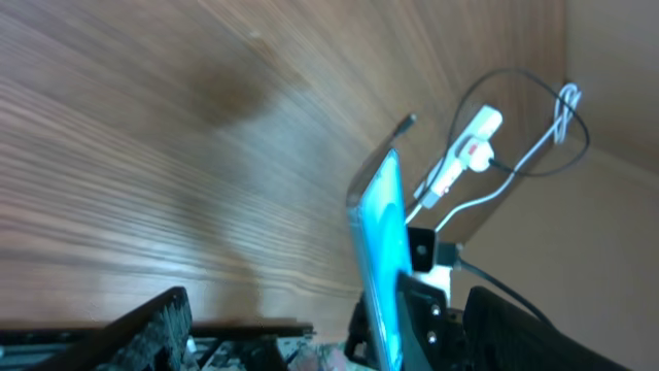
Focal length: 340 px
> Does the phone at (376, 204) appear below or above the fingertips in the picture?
Above
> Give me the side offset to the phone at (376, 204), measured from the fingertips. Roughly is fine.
Right: 25 mm
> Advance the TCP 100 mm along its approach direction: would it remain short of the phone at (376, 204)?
No
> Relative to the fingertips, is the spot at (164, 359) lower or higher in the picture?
Lower
